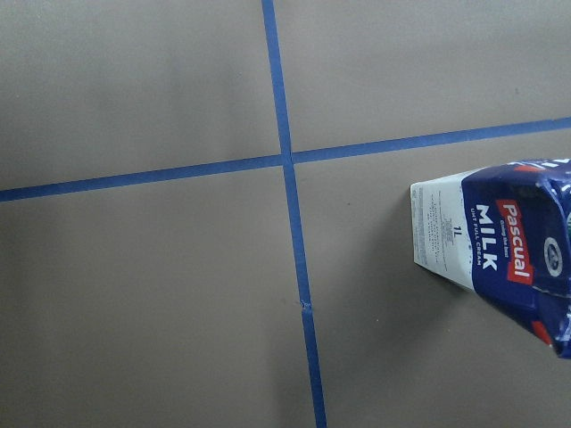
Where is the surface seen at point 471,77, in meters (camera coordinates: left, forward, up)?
(-0.159, 0.356, 0.120)

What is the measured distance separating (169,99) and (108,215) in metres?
0.116

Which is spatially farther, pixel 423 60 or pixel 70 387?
pixel 70 387

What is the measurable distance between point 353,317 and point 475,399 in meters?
0.133

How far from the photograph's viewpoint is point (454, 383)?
1.225 ft

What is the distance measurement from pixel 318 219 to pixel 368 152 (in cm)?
7.4

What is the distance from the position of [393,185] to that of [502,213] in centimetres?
14.4

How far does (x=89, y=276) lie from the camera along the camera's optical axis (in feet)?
1.224

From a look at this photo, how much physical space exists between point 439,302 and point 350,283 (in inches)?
3.19

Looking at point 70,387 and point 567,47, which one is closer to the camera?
point 567,47

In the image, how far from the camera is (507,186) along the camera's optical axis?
0.207 meters

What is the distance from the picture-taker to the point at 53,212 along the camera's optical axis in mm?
370

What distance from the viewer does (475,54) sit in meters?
0.355

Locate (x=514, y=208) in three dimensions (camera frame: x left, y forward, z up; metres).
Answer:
(-0.116, 0.211, 0.004)

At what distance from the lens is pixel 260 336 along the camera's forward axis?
0.374 meters

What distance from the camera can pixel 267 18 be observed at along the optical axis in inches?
14.02

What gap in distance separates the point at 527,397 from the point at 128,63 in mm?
462

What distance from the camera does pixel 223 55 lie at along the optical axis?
359mm

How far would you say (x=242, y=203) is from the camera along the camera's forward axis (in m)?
0.367

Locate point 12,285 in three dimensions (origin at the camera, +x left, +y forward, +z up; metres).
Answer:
(0.248, 0.375, -0.063)
